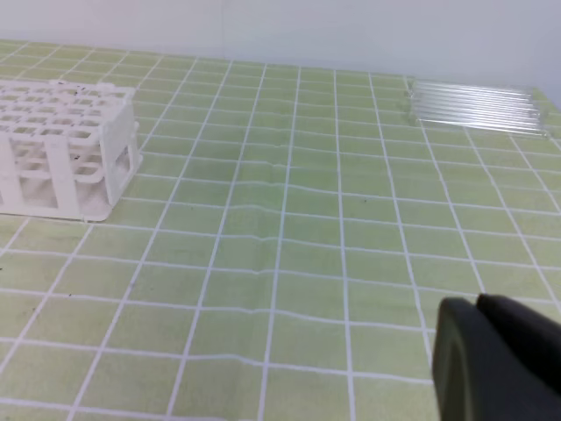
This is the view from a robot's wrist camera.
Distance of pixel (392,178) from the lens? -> ~48.6 centimeters
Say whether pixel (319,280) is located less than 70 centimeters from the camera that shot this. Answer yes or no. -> yes
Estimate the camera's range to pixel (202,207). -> ~42.7 centimeters
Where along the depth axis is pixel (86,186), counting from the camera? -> ~38.9 centimeters
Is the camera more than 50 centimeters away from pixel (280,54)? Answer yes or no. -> yes
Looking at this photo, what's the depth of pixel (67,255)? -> ~36.6 centimeters
